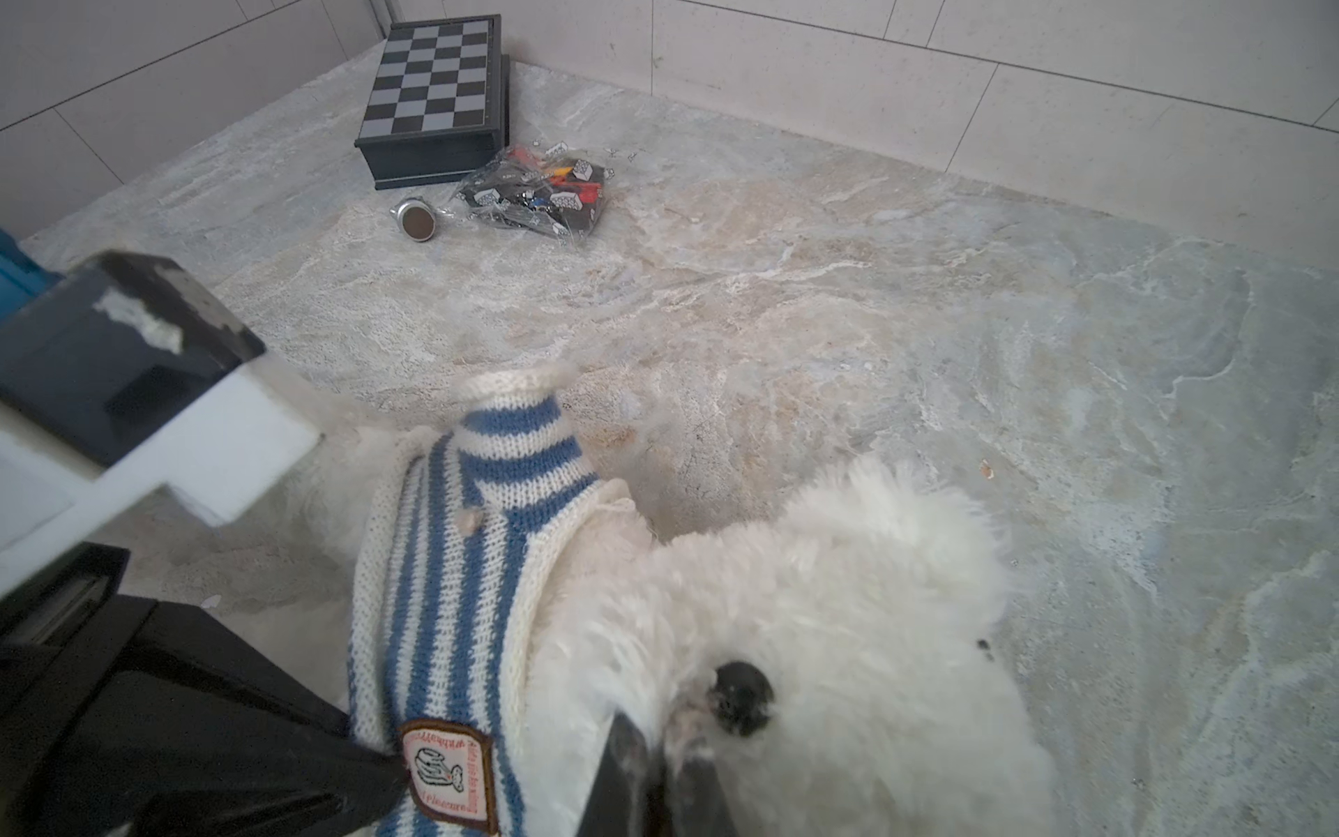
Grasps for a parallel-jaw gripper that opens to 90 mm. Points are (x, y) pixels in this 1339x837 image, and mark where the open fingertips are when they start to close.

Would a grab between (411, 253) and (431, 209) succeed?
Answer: Yes

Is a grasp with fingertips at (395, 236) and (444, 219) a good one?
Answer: Yes

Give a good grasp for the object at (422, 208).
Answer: [[391, 240], [450, 220]]

